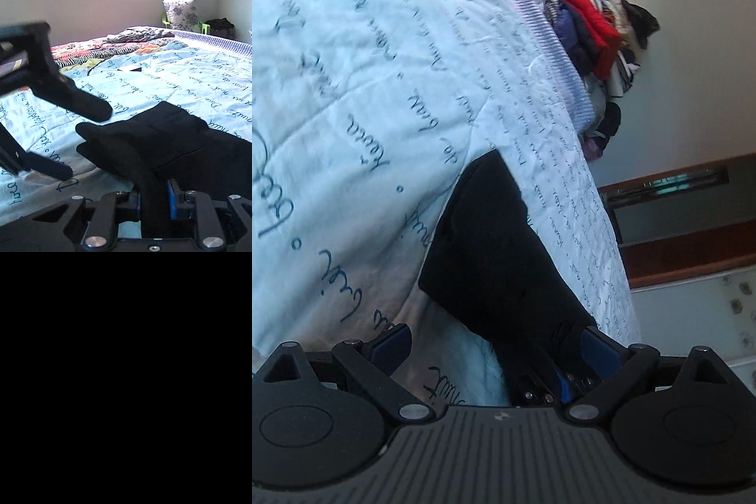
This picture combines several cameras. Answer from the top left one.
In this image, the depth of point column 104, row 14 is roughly 76.3 in.
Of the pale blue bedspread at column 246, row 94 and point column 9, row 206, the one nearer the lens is point column 9, row 206.
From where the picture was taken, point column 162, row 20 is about 87.5 in away.
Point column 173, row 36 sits 48.9 in from the camera.
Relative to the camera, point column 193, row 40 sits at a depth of 48.1 in.
